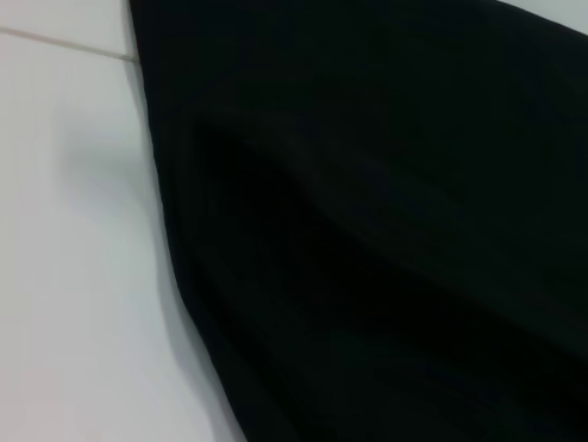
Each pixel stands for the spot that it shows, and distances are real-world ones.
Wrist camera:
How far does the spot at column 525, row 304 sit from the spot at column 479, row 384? 4.4 cm
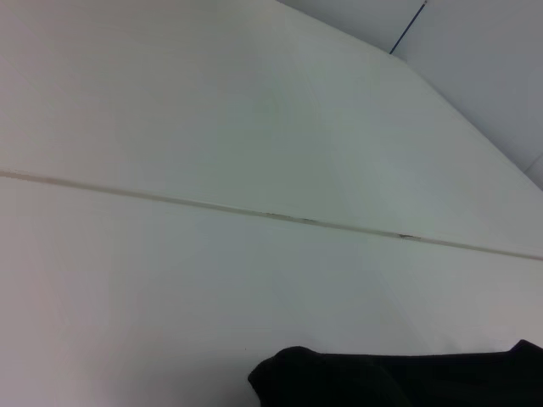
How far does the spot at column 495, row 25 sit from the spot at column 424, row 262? 68.5 cm
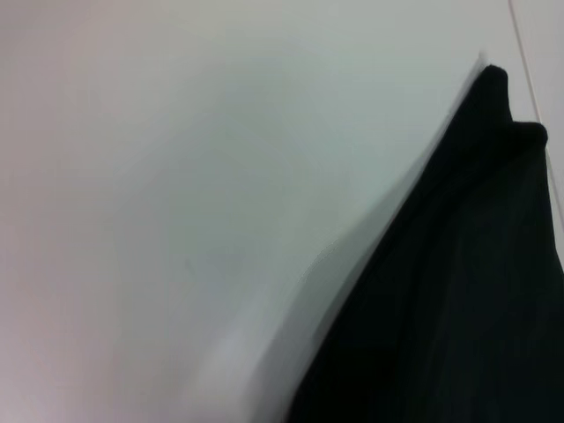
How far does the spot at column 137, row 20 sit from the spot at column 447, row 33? 17.4 cm
